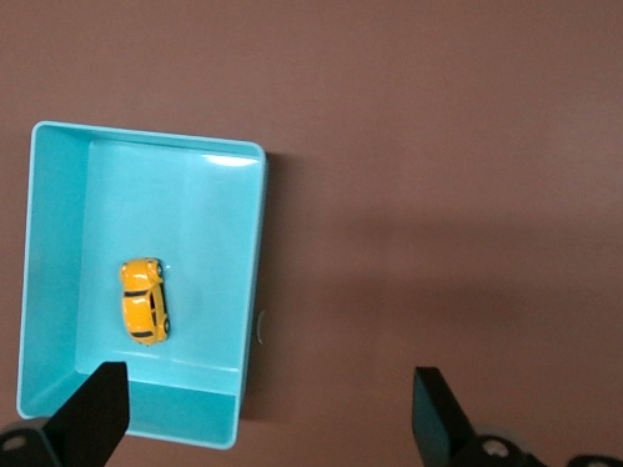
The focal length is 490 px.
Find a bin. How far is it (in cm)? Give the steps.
Pixel: (55, 269)
Edge pixels: (24, 276), (254, 295)
Size in pixels = √((254 − 24)² + (295 − 276)²) = 231 px
Physical size ≈ 25.0 cm
Depth = focal length × physical size ÷ size in pixels = 490 × 25.0 ÷ 231 = 53.0 cm
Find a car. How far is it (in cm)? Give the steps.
Pixel: (142, 300)
Edge pixels: (137, 258), (148, 345)
Size in pixels = √((148 − 137)² + (345 − 258)²) = 88 px
Physical size ≈ 10.6 cm
Depth = focal length × physical size ÷ size in pixels = 490 × 10.6 ÷ 88 = 59.0 cm
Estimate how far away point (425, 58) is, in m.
0.560
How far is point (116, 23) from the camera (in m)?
0.579
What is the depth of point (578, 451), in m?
0.584
